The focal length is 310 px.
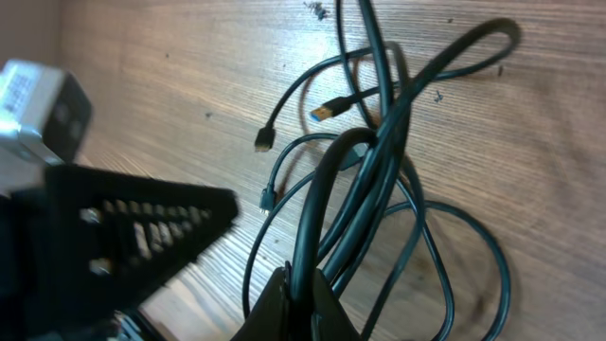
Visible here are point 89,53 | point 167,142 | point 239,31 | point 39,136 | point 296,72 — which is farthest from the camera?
point 89,53

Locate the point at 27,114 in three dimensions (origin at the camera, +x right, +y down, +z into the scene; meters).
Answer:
(-0.127, -0.026, 0.142)

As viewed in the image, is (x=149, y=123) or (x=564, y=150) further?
(x=149, y=123)

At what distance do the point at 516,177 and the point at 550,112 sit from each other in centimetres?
4.6

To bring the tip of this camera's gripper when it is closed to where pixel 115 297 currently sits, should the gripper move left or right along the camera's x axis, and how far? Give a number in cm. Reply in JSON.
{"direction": "left", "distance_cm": 7.0}

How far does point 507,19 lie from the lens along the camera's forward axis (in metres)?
0.204

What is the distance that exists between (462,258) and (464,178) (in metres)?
0.059

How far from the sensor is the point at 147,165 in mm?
456

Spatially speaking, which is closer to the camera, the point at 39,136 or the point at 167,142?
the point at 39,136

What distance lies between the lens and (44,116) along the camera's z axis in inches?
5.74

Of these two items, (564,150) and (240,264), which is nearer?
(564,150)

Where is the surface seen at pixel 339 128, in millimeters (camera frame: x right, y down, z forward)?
(36, -37, 277)

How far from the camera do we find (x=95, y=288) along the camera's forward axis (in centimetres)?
11.3

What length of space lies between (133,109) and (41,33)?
0.330 m

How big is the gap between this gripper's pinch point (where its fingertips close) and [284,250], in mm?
230

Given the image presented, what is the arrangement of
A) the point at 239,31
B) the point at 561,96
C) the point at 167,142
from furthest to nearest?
the point at 167,142, the point at 239,31, the point at 561,96

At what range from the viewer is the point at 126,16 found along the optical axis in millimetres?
470

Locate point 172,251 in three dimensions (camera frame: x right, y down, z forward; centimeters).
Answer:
(-5.5, 3.6, 13.3)

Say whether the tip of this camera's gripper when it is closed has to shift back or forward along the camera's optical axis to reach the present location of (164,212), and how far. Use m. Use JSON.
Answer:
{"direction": "forward", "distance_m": 0.047}

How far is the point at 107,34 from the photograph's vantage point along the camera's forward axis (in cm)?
50.4

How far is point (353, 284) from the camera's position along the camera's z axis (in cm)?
27.7

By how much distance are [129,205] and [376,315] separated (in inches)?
8.55

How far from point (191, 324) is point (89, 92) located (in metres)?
0.443

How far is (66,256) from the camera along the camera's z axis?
0.368 feet

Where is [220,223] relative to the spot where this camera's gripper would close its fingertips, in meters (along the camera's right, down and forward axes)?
(-0.038, -0.009, 0.052)

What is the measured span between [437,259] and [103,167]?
0.545m

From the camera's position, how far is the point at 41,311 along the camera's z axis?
0.104m
